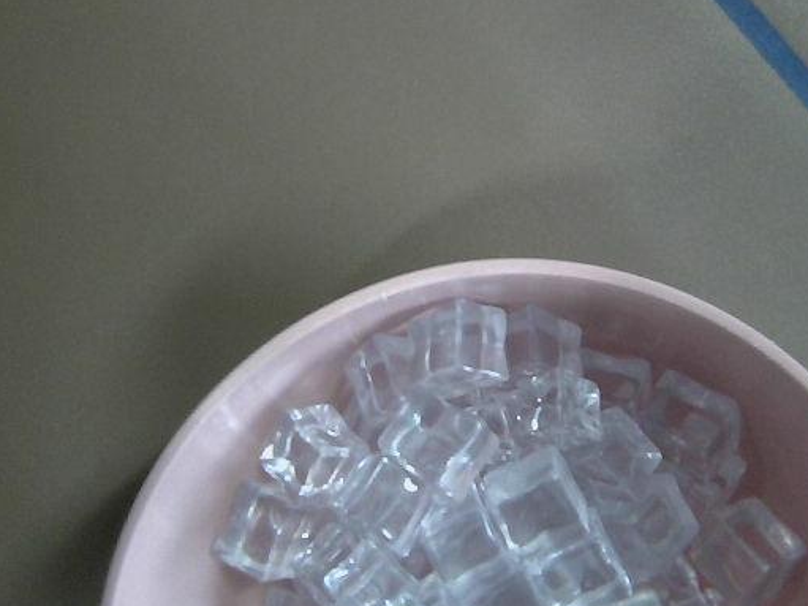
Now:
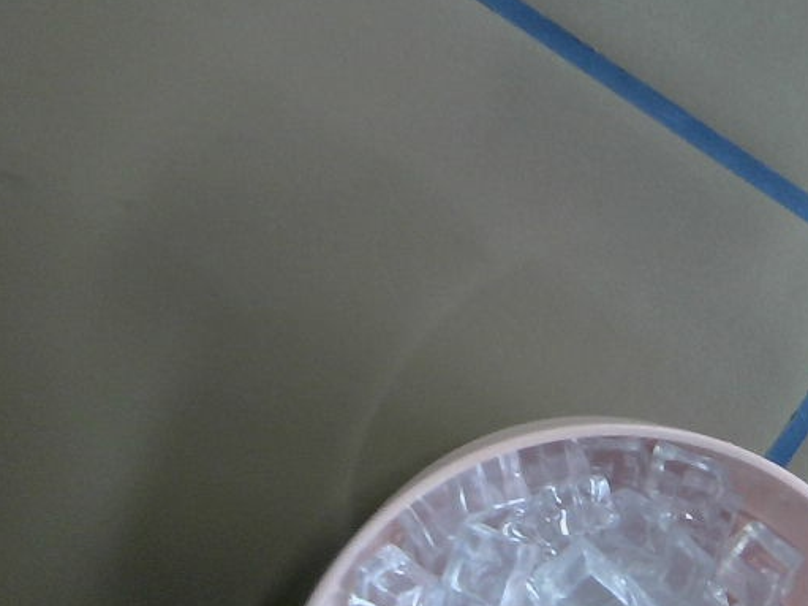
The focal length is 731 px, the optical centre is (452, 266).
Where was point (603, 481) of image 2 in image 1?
[594, 392]
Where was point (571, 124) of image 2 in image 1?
[658, 20]
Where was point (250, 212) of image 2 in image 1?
[283, 14]
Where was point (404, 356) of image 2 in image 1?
[402, 220]
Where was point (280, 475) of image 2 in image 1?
[226, 312]
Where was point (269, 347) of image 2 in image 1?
[258, 166]
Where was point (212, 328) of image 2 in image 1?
[203, 127]
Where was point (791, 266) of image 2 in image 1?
out of view
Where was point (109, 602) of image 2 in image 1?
out of view
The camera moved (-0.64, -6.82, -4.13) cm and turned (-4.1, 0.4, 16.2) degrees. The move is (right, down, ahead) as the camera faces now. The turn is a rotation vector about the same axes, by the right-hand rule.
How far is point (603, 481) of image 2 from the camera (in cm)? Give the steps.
Match in image 1: (594, 392)
Lens distortion: small
Without the rotation = (594, 392) rotated by (4.1, -0.4, -16.2) degrees = (610, 296)
Shift in y = 296 - 481 = -185 px
Pixels from centre = 296 - 266 = 30 px
Depth = (focal length * move down - pixels from centre * move ahead) / shift = (731 * (-6.82) - 30 * (-4.13)) / (-185) = (-4985.42 - (-123.9)) / (-185) = -4861.52 / (-185) = 26.3 cm
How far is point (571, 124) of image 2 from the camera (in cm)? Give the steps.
Match in image 1: (658, 20)
Lens distortion: small
Without the rotation = (658, 20) rotated by (4.1, -0.4, -16.2) degrees = (572, -88)
Shift in y = -88 - 124 = -212 px
Pixels from centre = -88 - 266 = -354 px
Depth = (focal length * move down - pixels from centre * move ahead) / shift = (731 * (-6.82) - (-354) * (-4.13)) / (-212) = (-4985.42 - 1462.02) / (-212) = -6447.44 / (-212) = 30.4 cm
